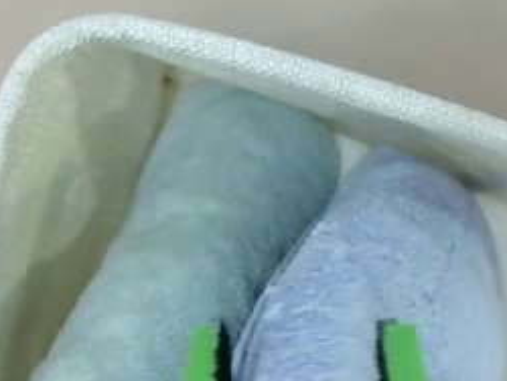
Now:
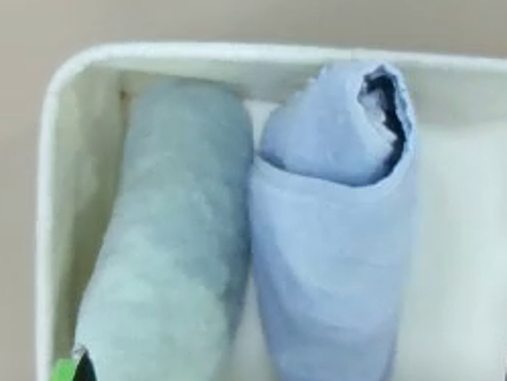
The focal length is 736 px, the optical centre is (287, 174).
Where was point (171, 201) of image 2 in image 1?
[184, 281]
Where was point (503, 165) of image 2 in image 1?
out of view
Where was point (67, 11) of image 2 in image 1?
out of view
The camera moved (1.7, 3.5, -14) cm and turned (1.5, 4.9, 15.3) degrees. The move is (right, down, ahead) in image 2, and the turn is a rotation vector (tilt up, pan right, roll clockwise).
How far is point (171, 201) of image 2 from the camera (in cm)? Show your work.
Same point in image 1: (184, 281)
Lens distortion: small
Without the rotation = (184, 281) rotated by (-1.5, -4.9, -15.3) degrees = (154, 335)
Disparity in y = 335 - 201 = 134 px
Pixels from centre = 335 - 174 = 161 px
Depth = (focal length * move down - pixels from centre * move ahead) / disparity = (736 * 3.5 - 161 * (-14)) / 134 = (2576 - (-2254)) / 134 = 4830 / 134 = 36.0 cm
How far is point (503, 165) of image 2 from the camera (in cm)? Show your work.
Same point in image 1: out of view, so can't triangulate
Depth ≈ 45.2 cm
